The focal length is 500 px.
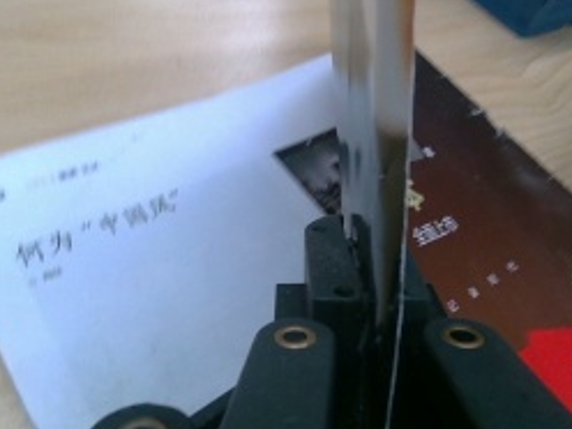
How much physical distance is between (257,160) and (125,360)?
0.305ft

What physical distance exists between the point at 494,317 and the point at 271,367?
4.93 inches

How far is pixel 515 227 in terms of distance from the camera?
19.5 cm

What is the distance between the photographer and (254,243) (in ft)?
0.586

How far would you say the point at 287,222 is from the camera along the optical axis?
18.7 centimetres

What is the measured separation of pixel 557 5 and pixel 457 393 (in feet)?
0.996

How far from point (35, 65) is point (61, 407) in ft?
0.491

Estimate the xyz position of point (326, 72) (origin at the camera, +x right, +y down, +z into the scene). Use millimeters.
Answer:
(20, -69, 245)

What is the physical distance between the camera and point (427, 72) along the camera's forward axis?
251 millimetres

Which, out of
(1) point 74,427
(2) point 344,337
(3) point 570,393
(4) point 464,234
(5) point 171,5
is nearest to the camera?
(2) point 344,337

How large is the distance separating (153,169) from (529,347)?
147 millimetres

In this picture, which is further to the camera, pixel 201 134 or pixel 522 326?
pixel 201 134

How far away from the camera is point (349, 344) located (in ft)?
0.266

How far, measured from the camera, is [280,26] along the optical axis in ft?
0.871

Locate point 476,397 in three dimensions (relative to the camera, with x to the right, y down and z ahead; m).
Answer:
(0.023, 0.022, 0.059)

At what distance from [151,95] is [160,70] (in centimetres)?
1.8

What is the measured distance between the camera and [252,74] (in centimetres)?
23.7

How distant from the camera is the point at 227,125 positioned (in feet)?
0.696

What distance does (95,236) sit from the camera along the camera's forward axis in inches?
6.68

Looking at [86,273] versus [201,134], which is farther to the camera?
[201,134]

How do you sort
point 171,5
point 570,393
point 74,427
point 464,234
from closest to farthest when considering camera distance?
1. point 74,427
2. point 570,393
3. point 464,234
4. point 171,5

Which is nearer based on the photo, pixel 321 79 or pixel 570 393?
pixel 570 393

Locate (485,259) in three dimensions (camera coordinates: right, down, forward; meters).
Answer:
(0.073, 0.017, 0.182)
